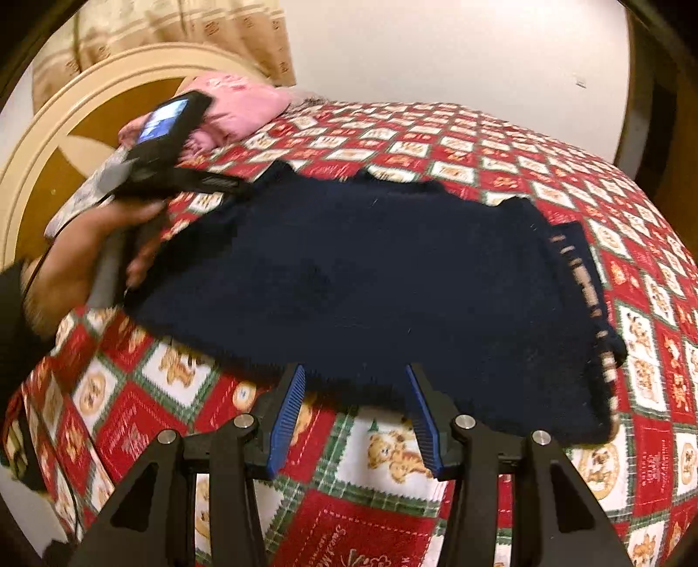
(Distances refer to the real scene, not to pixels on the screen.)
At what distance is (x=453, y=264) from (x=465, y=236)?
0.149 feet

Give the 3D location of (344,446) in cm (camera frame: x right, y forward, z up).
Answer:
(-0.4, 14.9, -9.1)

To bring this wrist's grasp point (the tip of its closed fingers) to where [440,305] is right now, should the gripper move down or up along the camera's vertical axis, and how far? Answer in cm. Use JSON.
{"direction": "up", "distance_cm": 3.2}

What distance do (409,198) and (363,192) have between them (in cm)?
5.6

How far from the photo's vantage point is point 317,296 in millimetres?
224

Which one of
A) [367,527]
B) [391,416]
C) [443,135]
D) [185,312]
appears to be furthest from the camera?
[443,135]

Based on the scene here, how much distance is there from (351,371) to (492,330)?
0.381 ft

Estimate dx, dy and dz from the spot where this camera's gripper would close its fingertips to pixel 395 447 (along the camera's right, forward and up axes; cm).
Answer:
(2.6, 1.8, -5.5)

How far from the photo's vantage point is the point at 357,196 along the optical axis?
0.302 m

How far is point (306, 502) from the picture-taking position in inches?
4.94

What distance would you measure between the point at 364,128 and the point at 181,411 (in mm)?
735

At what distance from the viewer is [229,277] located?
0.239 m

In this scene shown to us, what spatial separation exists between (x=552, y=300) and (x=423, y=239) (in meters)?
0.140

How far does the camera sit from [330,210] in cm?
28.6

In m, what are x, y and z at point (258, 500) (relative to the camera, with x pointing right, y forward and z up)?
(-0.057, 0.123, -0.122)

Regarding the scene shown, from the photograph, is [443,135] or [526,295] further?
[443,135]

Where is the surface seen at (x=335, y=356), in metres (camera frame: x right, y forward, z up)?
(-0.011, 0.186, -0.039)

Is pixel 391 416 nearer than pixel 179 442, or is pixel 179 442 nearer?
pixel 179 442

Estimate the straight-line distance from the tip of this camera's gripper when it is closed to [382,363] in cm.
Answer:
5.5

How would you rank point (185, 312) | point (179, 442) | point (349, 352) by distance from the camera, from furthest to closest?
point (185, 312)
point (349, 352)
point (179, 442)

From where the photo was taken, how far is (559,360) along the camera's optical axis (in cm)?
16.4

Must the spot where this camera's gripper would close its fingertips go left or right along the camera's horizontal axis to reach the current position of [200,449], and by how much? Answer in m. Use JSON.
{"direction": "left", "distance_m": 0.046}

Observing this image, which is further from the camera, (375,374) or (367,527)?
(375,374)

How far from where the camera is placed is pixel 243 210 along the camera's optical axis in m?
0.306

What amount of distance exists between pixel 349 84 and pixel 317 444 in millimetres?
1972

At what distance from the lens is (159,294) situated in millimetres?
230

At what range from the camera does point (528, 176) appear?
404 mm
